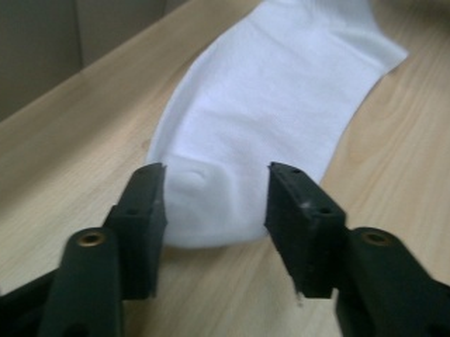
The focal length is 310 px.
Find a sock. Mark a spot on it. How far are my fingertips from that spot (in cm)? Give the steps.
Where the fingertips would meet: pixel (213, 188), depth: about 11.4 cm
Sock: pixel (269, 106), depth: about 15.4 cm
Ahead = object depth - fingertip depth = 15.4 - 11.4 = 4.0 cm
Right of the fingertips: about 3.2 cm
Down from the fingertips: about -3.9 cm
Straight-line distance = sqrt(ahead^2 + right^2 + down^2) = sqrt(4.0^2 + 3.2^2 + (-3.9)^2) = 6.4 cm
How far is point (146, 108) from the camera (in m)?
0.143
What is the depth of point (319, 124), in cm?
15.7
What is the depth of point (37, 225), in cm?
11.0
